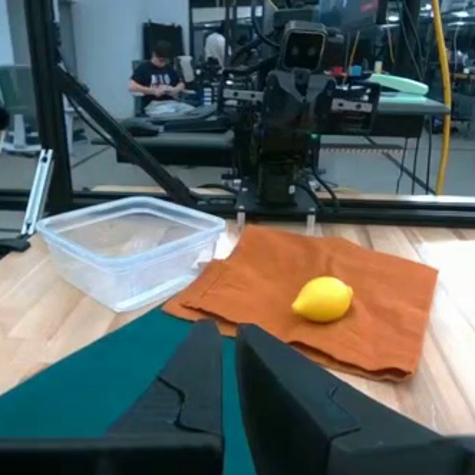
Depth-wise, the toy fruit near column 322, row 303 or the dark green cloth near column 69, row 402: which comes first?
the dark green cloth
How wide does the toy fruit near column 322, row 303 measure, in m?
0.05 m
Roughly how far is the toy fruit near column 322, row 303 from the dark green cloth near column 69, row 402 in the actual scene, in m?
0.24 m
